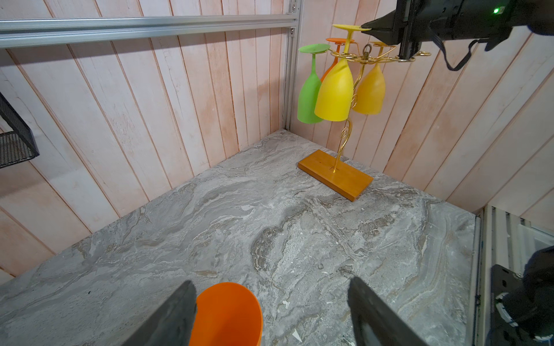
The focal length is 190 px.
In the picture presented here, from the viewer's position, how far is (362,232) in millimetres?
490

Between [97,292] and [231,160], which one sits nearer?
[97,292]

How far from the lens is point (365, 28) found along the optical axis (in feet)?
1.217

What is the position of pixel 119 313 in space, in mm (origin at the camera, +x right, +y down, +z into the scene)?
(-277, 230, 352)

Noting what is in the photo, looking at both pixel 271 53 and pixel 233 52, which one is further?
pixel 271 53

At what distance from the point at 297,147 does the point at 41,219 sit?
2.351 feet

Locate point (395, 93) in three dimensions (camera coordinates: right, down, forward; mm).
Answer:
(389, -249, 608)

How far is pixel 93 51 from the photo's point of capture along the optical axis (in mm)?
375

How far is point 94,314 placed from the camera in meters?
0.351

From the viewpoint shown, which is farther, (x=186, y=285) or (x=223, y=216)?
(x=223, y=216)

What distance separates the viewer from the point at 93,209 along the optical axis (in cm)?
47.3

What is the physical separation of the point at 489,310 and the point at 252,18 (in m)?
0.821

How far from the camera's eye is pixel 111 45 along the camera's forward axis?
39.1 cm

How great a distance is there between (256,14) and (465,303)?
0.807 m

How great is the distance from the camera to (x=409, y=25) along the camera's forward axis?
316 mm

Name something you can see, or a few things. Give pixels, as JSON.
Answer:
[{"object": "upright orange glass", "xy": [228, 314]}, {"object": "wine glass rack", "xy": [335, 176]}]

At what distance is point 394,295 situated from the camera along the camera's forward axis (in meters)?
0.385

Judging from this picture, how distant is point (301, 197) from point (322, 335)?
0.308 metres
